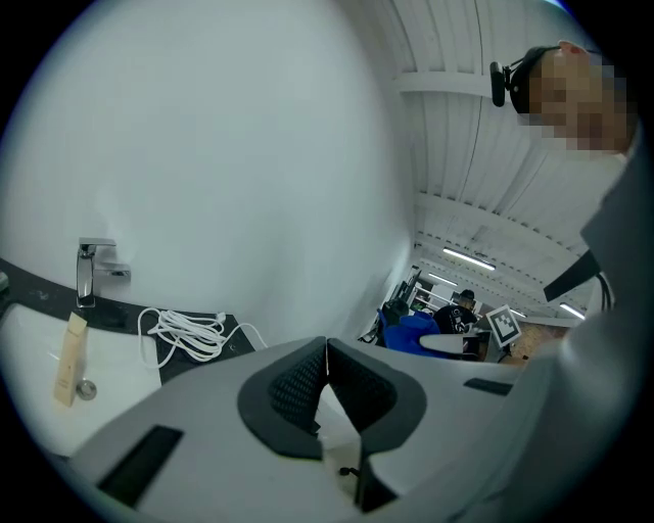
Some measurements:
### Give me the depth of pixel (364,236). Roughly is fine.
180 centimetres

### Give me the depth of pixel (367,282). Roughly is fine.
251 centimetres

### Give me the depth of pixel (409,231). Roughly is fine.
375 centimetres

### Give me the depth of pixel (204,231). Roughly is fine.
56 centimetres

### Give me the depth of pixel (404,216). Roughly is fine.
288 centimetres

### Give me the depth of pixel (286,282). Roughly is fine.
108 centimetres

